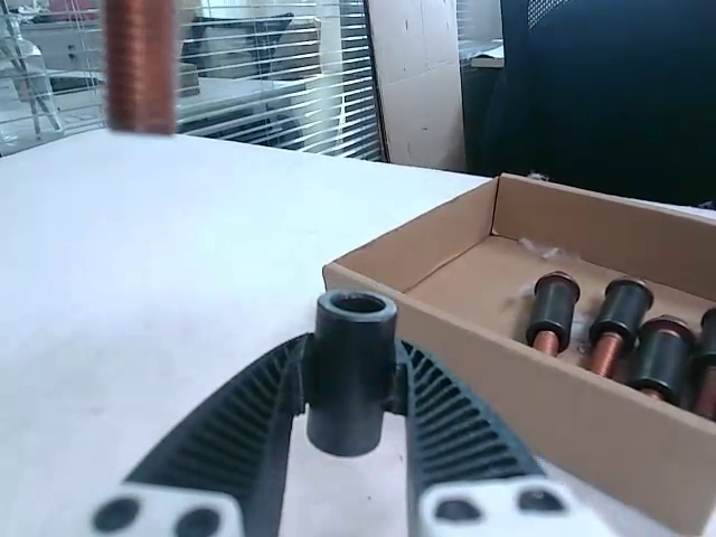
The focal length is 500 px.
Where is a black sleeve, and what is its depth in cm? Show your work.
Pixel: (350, 380)
Edge pixels: (355, 291), (355, 457)
Apparent size = 457 - 291 = 166 px
True size ~ 4.2 cm
Distance = focal length * true size / apparent size = 500 * 4.2 / 166 = 12.7 cm
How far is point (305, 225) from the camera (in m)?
0.350
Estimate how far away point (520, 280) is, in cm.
27.8
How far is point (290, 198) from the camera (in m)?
0.396
